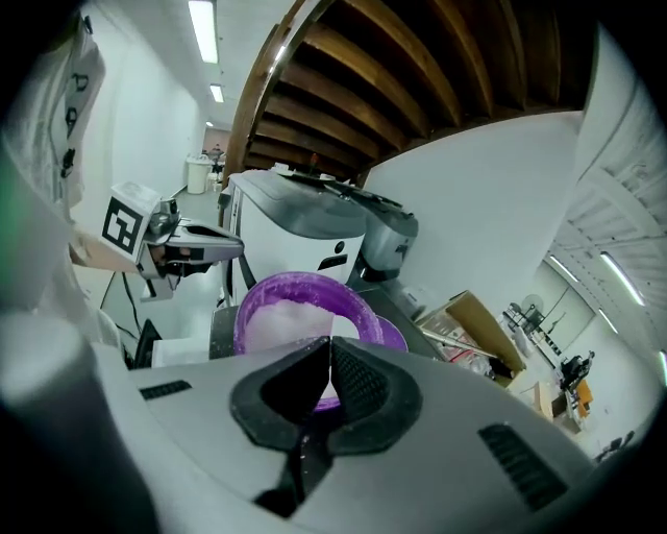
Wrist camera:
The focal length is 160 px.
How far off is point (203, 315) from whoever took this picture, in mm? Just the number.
997
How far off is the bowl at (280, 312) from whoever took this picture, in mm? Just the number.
219
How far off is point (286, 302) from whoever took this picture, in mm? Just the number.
231
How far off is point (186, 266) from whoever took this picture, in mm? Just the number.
184
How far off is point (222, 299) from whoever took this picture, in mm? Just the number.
1060
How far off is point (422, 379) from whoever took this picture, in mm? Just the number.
52
